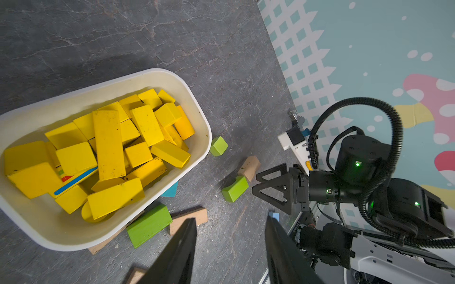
Q1. how far till the fingertips are even with the white tub located at (59, 231)
Options: 3.5 in | 2.1 in
A1. 2.1 in

Q2. Which way should you move, and how far in each direction, so you point directly at the white tub located at (59, 231)?
Options: 7.6 in right; 3.2 in down | 7.6 in right; 3.2 in up | 7.6 in left; 3.2 in up | 7.6 in left; 3.2 in down
A2. 7.6 in left; 3.2 in down

Q3. How far forward along the tool axis does the stray block located at (234, 190) sit relative to the gripper's fingertips?
Options: 37.5 in | 13.4 in | 8.0 in | 22.4 in
A3. 8.0 in

Q4. Is the gripper more to the left than the stray block located at (234, 190) is?
Options: No | Yes
A4. Yes

Q5. For the yellow block located at (108, 134), what's the left/right correction for the gripper?
Options: 6.7 in right | 6.7 in left
A5. 6.7 in left

Q6. How far does the hand have to reach forward to get level with the yellow block located at (108, 134)?
Options: 5.5 in | 10.5 in | 2.9 in | 20.2 in
A6. 5.5 in

